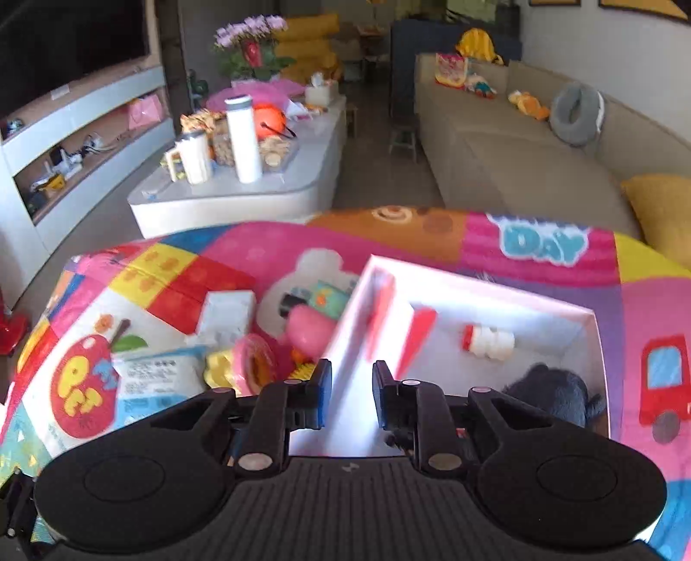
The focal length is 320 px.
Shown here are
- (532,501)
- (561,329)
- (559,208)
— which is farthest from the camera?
(559,208)

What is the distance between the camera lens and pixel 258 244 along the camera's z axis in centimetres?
37.7

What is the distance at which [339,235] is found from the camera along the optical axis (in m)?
0.379

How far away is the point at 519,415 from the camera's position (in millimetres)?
71

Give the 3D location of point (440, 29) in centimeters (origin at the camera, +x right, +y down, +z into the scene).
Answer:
(63.7, -186.5, 166.2)

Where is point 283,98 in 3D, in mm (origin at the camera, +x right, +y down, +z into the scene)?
(-237, -678, 972)

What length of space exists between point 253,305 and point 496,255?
26.7 cm

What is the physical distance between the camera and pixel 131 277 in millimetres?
339

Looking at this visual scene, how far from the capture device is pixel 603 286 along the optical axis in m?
0.264

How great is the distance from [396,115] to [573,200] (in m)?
1.918

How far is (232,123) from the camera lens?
0.639 m

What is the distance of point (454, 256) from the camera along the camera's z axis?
0.350 m

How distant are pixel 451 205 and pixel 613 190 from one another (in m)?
0.632

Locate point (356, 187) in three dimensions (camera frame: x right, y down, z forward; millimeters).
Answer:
(27, -497, 1499)

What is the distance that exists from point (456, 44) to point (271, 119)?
1.790 meters

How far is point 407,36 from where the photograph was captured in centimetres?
172.7

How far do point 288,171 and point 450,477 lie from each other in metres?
0.847

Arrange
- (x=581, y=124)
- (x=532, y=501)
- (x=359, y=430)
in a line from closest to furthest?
(x=532, y=501)
(x=359, y=430)
(x=581, y=124)

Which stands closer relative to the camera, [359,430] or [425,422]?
[425,422]

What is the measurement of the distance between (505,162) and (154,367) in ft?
3.192

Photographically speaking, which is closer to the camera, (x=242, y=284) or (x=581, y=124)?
(x=242, y=284)

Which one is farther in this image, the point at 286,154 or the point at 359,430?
the point at 286,154

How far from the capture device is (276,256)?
14.15 inches
